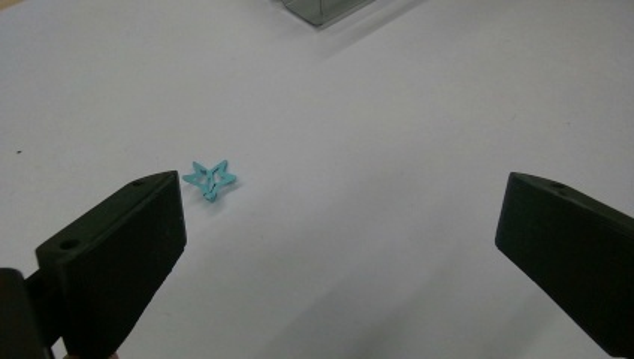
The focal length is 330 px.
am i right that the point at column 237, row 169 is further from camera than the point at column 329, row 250 yes
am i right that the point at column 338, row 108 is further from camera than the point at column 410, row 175 yes
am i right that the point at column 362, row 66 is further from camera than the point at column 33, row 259 yes
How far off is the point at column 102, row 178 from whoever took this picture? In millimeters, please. 185 mm
